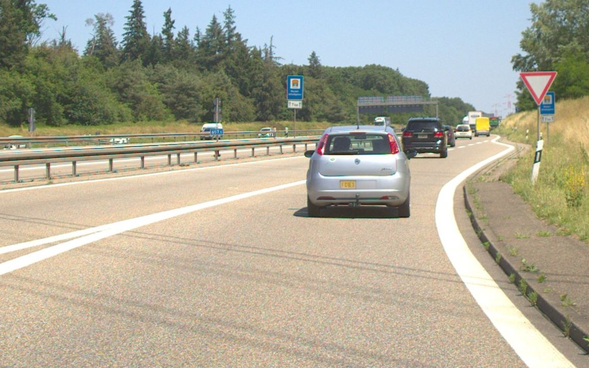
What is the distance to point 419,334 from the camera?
12.4 m

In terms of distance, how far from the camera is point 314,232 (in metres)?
23.5

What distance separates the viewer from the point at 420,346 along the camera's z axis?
38.8 feet

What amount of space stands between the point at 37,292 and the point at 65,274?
1923 millimetres

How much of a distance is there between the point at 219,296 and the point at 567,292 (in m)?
3.01

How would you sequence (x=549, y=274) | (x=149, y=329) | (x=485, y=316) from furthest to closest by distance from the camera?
(x=549, y=274) > (x=485, y=316) > (x=149, y=329)

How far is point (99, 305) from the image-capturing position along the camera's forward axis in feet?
46.3

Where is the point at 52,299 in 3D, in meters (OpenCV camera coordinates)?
(-2.08, 0.99, 14.56)

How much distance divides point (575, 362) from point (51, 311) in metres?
4.48

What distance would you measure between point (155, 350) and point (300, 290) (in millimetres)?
4224

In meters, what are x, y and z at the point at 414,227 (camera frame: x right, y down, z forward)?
(1.76, 0.63, 24.85)

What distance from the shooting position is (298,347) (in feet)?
38.0

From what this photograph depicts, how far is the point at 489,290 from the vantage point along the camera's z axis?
15676 mm

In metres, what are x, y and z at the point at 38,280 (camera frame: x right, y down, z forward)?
(-2.45, 0.92, 16.19)

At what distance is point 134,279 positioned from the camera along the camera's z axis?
16343mm

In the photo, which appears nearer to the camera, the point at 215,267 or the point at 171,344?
the point at 171,344

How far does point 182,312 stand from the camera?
1368cm

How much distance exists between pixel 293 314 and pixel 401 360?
8.55 feet

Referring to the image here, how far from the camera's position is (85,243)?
20.8m

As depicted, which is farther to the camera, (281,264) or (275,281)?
(281,264)

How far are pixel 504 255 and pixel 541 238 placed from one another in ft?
2.83

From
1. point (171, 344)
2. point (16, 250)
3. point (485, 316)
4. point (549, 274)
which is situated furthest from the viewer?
point (16, 250)

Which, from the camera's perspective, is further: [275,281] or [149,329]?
[275,281]
